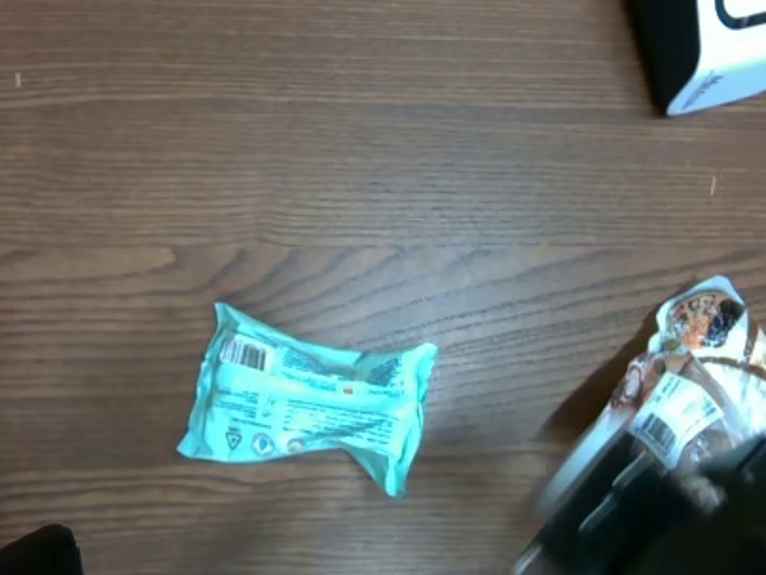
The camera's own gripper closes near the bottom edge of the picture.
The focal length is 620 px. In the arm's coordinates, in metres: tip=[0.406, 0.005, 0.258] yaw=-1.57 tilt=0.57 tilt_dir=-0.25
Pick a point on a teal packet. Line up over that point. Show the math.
Teal packet: pixel (294, 397)
Going straight down, the gripper lands at: (323, 449)
Gap right in the picture ≈ -0.016 m
Gap up in the picture ≈ 0.028 m
Picture right, in the arm's axes = (cos(yaw), sin(yaw)) = (cos(-1.57), sin(-1.57)) = (0.001, -1.000)
Picture up, in the arm's axes = (-sin(yaw), cos(yaw)) = (1.000, 0.001)
Move = gap right × picture right + gap up × picture up = -0.016 × (0.001, -1.000) + 0.028 × (1.000, 0.001) = (0.028, 0.016) m
Target = tip + move = (0.406, 0.005) + (0.028, 0.016) = (0.434, 0.021) m
Distance to move = √(0.028² + 0.016²) = 0.032 m
Lined up before moving (within 0.02 m)? 0.032 ≥ 0.02, so no
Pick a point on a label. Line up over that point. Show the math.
Label: pixel (679, 410)
Going straight down, the gripper lands at: (323, 449)
Gap right in the picture ≈ 0.200 m
Gap up in the picture ≈ 0.023 m
Picture right, in the arm's axes = (cos(yaw), sin(yaw)) = (cos(-1.57), sin(-1.57)) = (0.001, -1.000)
Picture up, in the arm's axes = (-sin(yaw), cos(yaw)) = (1.000, 0.001)
Move = gap right × picture right + gap up × picture up = 0.200 × (0.001, -1.000) + 0.023 × (1.000, 0.001) = (0.023, -0.200) m
Target = tip + move = (0.406, 0.005) + (0.023, -0.200) = (0.429, -0.195) m
Distance to move = √(0.023² + (-0.200)²) = 0.201 m
Lined up before moving (within 0.02 m)? 0.201 ≥ 0.02, so no
